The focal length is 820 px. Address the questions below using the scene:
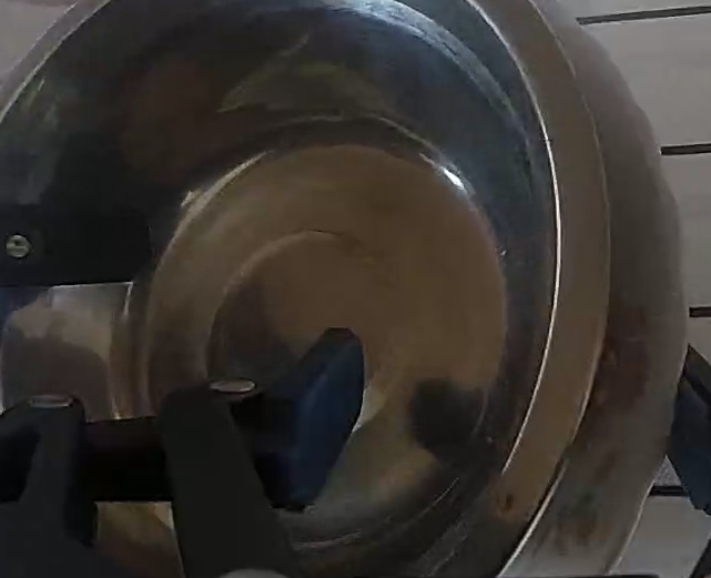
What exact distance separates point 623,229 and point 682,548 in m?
0.092

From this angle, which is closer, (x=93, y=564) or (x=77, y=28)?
(x=93, y=564)

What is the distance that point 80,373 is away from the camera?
0.172 meters

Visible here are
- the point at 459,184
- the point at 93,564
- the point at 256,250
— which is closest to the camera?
the point at 93,564

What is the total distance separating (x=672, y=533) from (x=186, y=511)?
0.119 meters

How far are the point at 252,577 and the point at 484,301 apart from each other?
8.9 cm

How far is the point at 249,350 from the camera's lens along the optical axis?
16.9 centimetres

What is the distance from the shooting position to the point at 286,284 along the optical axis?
0.168 meters

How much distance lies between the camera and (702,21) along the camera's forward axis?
185 millimetres

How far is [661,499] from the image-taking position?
160mm

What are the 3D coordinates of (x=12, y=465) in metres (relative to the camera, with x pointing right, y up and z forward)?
(-0.037, -0.020, 0.083)

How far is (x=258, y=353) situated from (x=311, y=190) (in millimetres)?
35

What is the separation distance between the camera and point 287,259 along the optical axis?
169 mm

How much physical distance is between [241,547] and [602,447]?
0.147 ft

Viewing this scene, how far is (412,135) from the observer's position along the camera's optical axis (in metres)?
0.153

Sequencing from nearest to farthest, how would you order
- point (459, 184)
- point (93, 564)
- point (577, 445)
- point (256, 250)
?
point (93, 564) < point (577, 445) < point (459, 184) < point (256, 250)

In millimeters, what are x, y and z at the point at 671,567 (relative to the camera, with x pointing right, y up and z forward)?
(62, -60, 155)

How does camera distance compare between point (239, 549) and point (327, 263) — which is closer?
point (239, 549)

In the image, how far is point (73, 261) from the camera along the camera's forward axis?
0.161m

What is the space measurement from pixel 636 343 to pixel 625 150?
25 millimetres

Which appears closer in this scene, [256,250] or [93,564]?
[93,564]

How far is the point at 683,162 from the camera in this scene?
7.02 inches

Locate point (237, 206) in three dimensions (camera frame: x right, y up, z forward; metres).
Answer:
(-0.025, 0.017, 0.174)
